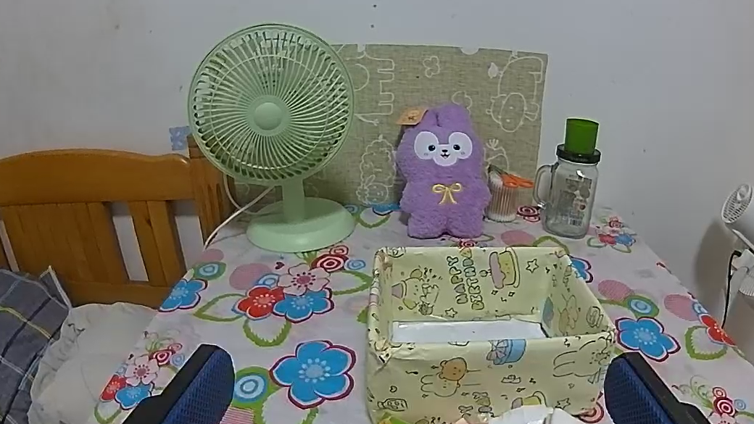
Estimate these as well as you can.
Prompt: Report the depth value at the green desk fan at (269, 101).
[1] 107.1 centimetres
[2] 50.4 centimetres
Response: 2

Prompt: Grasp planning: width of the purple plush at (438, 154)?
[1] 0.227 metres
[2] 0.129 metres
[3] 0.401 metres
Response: 2

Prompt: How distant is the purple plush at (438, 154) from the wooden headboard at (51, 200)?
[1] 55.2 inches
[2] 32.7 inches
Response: 2

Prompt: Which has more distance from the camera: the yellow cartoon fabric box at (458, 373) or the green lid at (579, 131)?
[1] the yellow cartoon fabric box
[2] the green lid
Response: 2

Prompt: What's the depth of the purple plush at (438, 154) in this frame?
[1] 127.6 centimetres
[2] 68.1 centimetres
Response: 2

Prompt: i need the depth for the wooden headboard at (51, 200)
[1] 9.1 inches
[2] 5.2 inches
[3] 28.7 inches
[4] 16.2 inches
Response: 3

